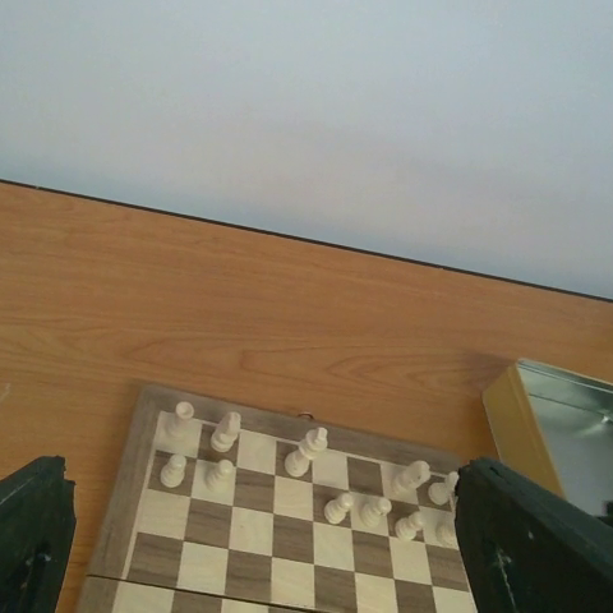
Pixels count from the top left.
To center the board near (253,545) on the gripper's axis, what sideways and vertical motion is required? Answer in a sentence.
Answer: Move 0.01 m left and 0.22 m down.
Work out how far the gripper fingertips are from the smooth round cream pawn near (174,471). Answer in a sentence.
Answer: The smooth round cream pawn near (174,471) is 0.26 m away.
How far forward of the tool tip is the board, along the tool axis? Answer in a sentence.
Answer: That'd be 0.17 m.
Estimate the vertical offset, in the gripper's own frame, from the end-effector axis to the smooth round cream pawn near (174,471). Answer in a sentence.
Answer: The up/down offset of the smooth round cream pawn near (174,471) from the tool axis, in the gripper frame, is 0.17 m down.
